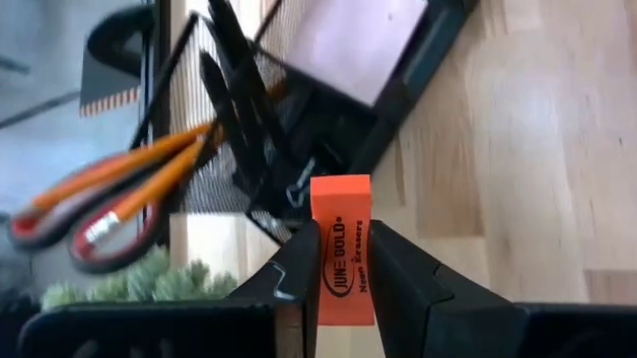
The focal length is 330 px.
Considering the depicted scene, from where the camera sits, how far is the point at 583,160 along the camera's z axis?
170mm

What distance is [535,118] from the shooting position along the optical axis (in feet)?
0.598

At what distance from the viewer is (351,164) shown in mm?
218

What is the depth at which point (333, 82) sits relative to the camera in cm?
22.7

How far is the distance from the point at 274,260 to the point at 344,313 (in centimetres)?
3.7

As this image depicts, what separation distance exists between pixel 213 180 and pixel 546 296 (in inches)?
7.74

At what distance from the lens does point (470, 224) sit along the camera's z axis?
7.60 inches

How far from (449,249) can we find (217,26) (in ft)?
0.572

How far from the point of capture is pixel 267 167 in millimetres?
221

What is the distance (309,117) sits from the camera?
0.725 feet

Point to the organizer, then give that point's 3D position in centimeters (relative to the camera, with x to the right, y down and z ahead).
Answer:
[329, 148], at (0.7, -2.0, 22.0)

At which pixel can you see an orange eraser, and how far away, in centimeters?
[342,244], 9.9 centimeters

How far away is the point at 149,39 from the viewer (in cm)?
34.2

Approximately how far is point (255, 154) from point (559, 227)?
17.9 cm

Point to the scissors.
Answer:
(105, 203)

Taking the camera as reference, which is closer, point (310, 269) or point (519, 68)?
point (310, 269)

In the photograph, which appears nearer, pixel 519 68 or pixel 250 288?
pixel 250 288

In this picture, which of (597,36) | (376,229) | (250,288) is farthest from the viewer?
(597,36)

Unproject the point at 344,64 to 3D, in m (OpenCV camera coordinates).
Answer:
(0.017, -0.077, 0.221)

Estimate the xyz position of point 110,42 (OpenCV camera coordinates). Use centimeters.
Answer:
(-21.5, -14.2, 33.9)
